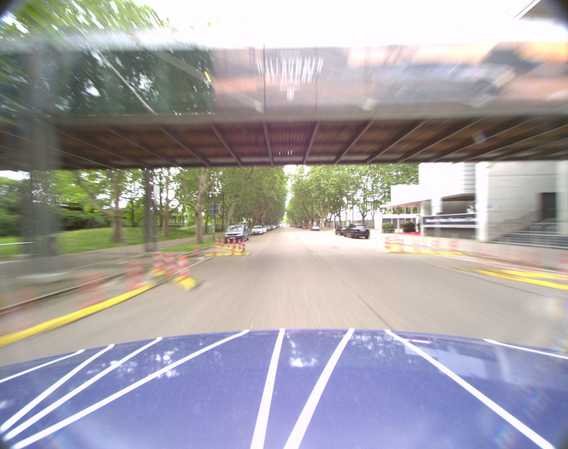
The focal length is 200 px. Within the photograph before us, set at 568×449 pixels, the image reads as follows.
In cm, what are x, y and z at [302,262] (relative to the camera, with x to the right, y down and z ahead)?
(78, 164, 878)

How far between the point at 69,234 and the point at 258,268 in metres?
24.5

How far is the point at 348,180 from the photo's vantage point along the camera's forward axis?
5738 cm

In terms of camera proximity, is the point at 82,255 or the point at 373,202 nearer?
the point at 82,255

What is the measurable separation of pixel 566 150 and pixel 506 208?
24.3ft

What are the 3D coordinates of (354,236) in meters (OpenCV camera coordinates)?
(8.07, 1.42, 23.75)

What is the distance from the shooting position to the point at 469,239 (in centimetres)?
1852

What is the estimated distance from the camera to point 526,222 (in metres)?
15.6

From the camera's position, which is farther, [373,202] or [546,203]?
[373,202]

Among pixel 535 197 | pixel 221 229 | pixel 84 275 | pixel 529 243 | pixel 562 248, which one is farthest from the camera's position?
pixel 221 229

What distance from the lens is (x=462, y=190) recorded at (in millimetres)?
18750

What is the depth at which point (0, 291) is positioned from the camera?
5.83 m

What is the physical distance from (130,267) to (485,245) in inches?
894

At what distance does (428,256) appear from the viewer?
10977 mm

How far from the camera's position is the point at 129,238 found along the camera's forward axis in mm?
21707

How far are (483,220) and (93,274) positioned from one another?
2411 centimetres

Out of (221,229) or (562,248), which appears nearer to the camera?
(562,248)

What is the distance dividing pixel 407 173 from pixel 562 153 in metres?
51.4

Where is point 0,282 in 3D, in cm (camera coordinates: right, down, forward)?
(-957, 193, 682)

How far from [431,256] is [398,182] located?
4646 cm

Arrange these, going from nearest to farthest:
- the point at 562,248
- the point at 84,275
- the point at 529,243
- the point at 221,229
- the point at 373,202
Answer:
the point at 84,275 < the point at 562,248 < the point at 529,243 < the point at 221,229 < the point at 373,202

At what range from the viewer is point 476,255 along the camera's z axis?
37.2 ft

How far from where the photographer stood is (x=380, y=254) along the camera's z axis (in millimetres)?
11143
